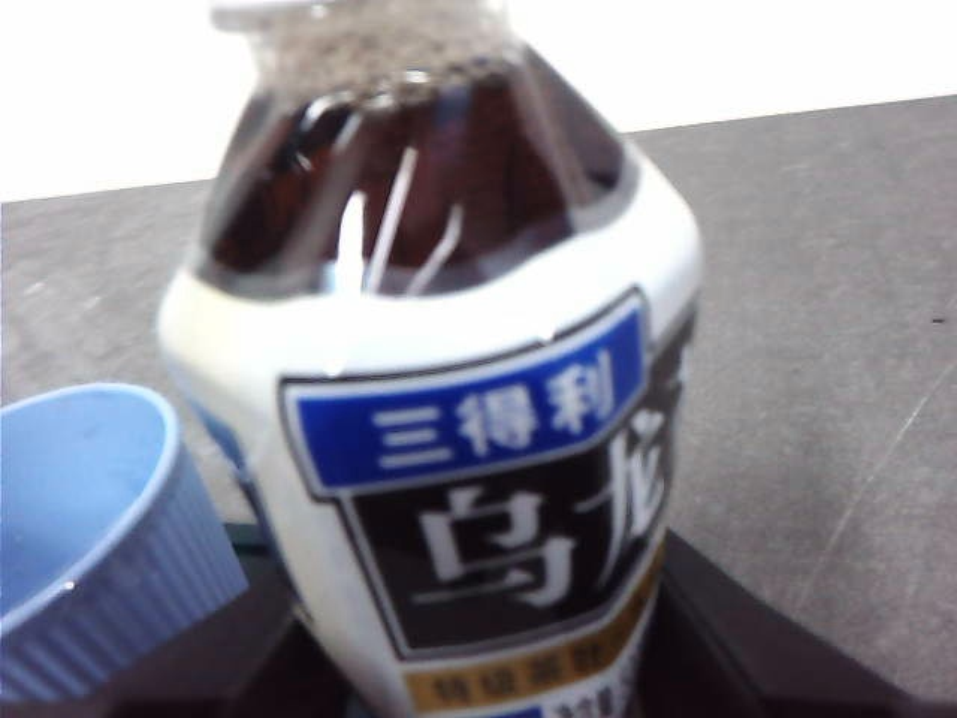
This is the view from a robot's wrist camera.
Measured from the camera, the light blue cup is 12.8 cm away.
